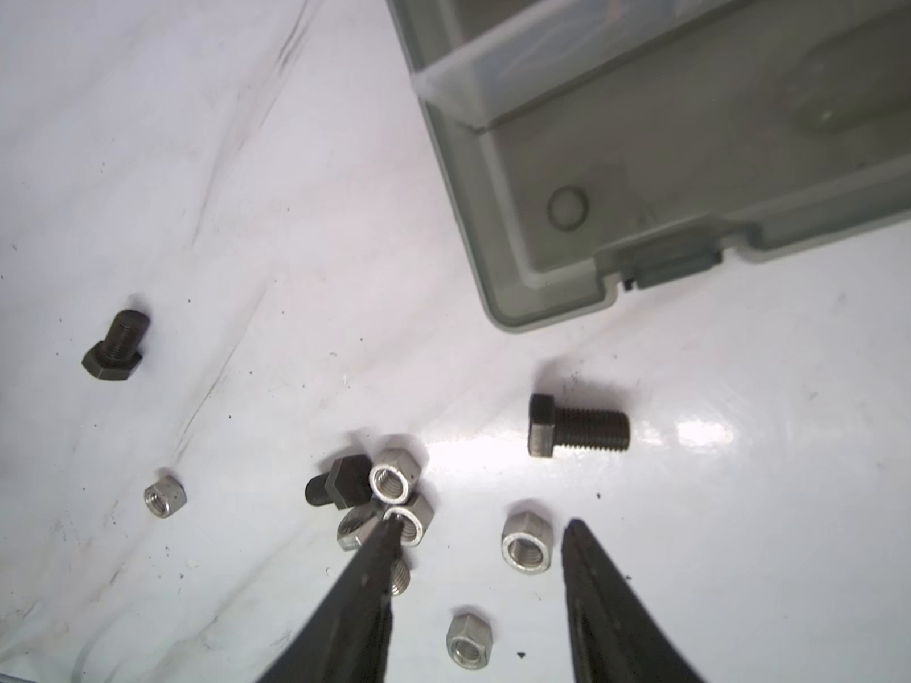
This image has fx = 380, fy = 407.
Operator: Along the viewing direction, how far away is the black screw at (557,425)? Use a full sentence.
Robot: The distance between the lens and the black screw at (557,425) is 6.1 inches.
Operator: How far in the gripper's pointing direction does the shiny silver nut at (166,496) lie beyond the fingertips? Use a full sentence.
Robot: The forward distance from the fingertips along the tool axis to the shiny silver nut at (166,496) is 4.9 inches.
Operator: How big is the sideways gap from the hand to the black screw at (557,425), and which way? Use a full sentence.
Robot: The left/right gap between the gripper fingers and the black screw at (557,425) measures 1.3 inches right.
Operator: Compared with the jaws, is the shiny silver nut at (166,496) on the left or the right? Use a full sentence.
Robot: To bring the tool in line with the shiny silver nut at (166,496), nudge it left.
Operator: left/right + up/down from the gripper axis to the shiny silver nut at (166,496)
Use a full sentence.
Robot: In the tool frame, pointing the fingers straight at the shiny silver nut at (166,496) calls for a shift of 8.3 inches left and 5.1 inches down.
